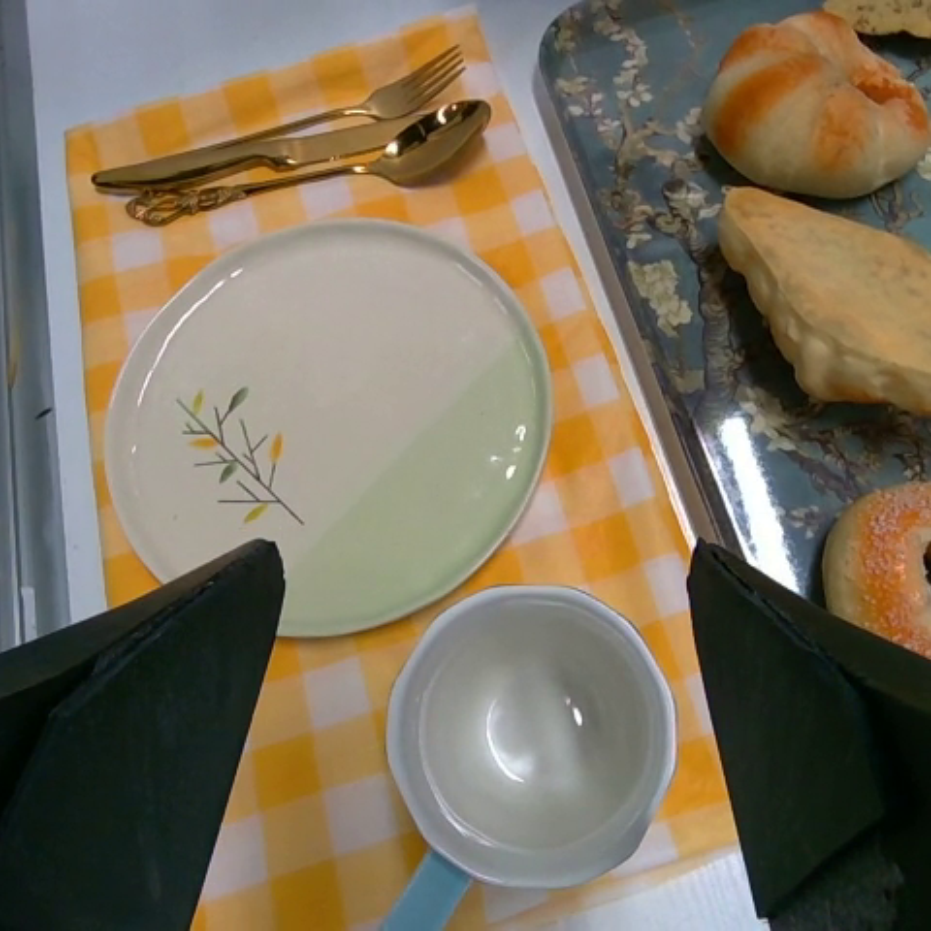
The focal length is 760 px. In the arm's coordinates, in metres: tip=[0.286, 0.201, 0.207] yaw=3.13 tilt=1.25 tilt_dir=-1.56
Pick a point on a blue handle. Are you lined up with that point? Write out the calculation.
Blue handle: at (435, 891)
Spot straight below the gripper: (507, 633)
Error right in the picture ≈ -0.019 m
Error up in the picture ≈ -0.072 m
Picture right, in the arm's axes = (cos(yaw), sin(yaw)) = (cos(3.13), sin(3.13)) = (-1.000, 0.012)
Picture up, in the arm's axes = (-sin(yaw), cos(yaw)) = (-0.012, -1.000)
Move = error right × picture right + error up × picture up = -0.019 × (-1.000, 0.012) + (-0.072) × (-0.012, -1.000) = (0.020, 0.072) m
Target = tip + move = (0.286, 0.201) + (0.020, 0.072) = (0.306, 0.273) m
Length of the move = √(0.020² + 0.072²) = 0.075 m
Lined up (within 0.02 m)? 0.075 ≥ 0.02, so no
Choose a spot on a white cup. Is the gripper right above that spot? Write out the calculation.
White cup: at (530, 716)
Spot straight below the gripper: (507, 633)
Error right in the picture ≈ 0.007 m
Error up in the picture ≈ -0.023 m
Picture right, in the arm's axes = (cos(yaw), sin(yaw)) = (cos(3.13), sin(3.13)) = (-1.000, 0.012)
Picture up, in the arm's axes = (-sin(yaw), cos(yaw)) = (-0.012, -1.000)
Move = error right × picture right + error up × picture up = 0.007 × (-1.000, 0.012) + (-0.023) × (-0.012, -1.000) = (-0.007, 0.023) m
Target = tip + move = (0.286, 0.201) + (-0.007, 0.023) = (0.279, 0.224) m
Length of the move = √((-0.007)² + 0.023²) = 0.024 m
Lined up (within 0.02 m)? 0.024 ≥ 0.02, so no
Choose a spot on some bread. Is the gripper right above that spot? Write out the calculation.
Bread: at (871, 321)
Spot straight below the gripper: (507, 633)
Error right in the picture ≈ 0.144 m
Error up in the picture ≈ 0.132 m
Picture right, in the arm's axes = (cos(yaw), sin(yaw)) = (cos(3.13), sin(3.13)) = (-1.000, 0.012)
Picture up, in the arm's axes = (-sin(yaw), cos(yaw)) = (-0.012, -1.000)
Move = error right × picture right + error up × picture up = 0.144 × (-1.000, 0.012) + 0.132 × (-0.012, -1.000) = (-0.146, -0.130) m
Target = tip + move = (0.286, 0.201) + (-0.146, -0.130) = (0.140, 0.071) m
Length of the move = √((-0.146)² + (-0.130)²) = 0.195 m
Lined up (within 0.02 m)? 0.195 ≥ 0.02, so no
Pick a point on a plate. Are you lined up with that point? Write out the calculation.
Plate: at (336, 396)
Spot straight below the gripper: (507, 633)
Error right in the picture ≈ -0.088 m
Error up in the picture ≈ 0.126 m
Picture right, in the arm's axes = (cos(yaw), sin(yaw)) = (cos(3.13), sin(3.13)) = (-1.000, 0.012)
Picture up, in the arm's axes = (-sin(yaw), cos(yaw)) = (-0.012, -1.000)
Move = error right × picture right + error up × picture up = -0.088 × (-1.000, 0.012) + 0.126 × (-0.012, -1.000) = (0.086, -0.127) m
Target = tip + move = (0.286, 0.201) + (0.086, -0.127) = (0.372, 0.074) m
Length of the move = √(0.086² + (-0.127)²) = 0.153 m
Lined up (within 0.02 m)? 0.153 ≥ 0.02, so no
